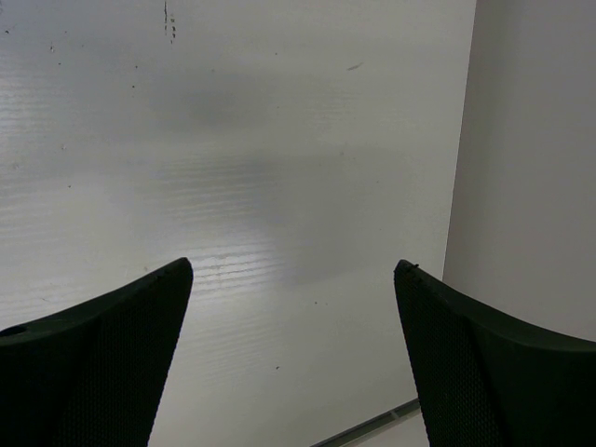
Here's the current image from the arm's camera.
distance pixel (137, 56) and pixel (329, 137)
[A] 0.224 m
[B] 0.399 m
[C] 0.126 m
[C] 0.126 m
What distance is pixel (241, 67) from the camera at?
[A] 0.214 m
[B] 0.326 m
[A] 0.214 m
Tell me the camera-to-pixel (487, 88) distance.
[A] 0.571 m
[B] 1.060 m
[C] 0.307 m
[C] 0.307 m
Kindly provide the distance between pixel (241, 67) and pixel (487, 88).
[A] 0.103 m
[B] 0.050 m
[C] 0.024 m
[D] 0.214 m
[D] 0.214 m
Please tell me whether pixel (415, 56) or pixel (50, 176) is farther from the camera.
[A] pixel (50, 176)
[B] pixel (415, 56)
[B] pixel (415, 56)
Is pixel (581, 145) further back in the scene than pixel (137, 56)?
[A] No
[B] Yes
[B] Yes
